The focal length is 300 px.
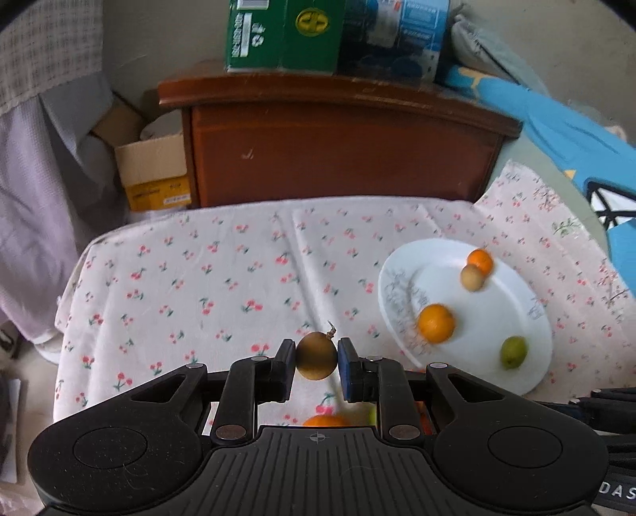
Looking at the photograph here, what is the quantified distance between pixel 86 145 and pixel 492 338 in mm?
590

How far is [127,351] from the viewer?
0.672 ft

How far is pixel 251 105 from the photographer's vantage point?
0.898 feet

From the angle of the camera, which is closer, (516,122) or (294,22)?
(294,22)

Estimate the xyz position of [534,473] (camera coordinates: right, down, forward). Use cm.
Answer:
(4.3, 4.0, 3.7)

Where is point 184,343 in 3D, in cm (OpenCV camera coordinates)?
(-11.1, 5.7, 22.2)

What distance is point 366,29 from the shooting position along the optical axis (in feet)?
1.35

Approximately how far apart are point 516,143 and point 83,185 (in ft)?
2.26

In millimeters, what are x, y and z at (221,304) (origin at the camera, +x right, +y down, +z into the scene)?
(-88, 27, 256)

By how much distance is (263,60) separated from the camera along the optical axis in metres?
0.24

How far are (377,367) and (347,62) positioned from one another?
0.57m

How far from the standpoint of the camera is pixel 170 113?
51.3cm

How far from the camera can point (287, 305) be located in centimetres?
26.3

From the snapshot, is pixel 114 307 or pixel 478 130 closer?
pixel 114 307

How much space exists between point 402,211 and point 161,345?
13.27 inches

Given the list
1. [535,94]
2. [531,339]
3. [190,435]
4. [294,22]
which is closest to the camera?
[190,435]

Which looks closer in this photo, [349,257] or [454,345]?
[454,345]

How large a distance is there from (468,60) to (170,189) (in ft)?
2.00

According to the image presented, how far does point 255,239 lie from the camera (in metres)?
0.32

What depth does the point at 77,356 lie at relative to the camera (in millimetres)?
188

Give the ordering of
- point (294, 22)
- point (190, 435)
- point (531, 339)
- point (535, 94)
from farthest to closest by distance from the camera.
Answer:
point (535, 94) → point (531, 339) → point (294, 22) → point (190, 435)

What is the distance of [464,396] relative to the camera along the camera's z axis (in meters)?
0.08

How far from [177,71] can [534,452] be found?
0.79 meters
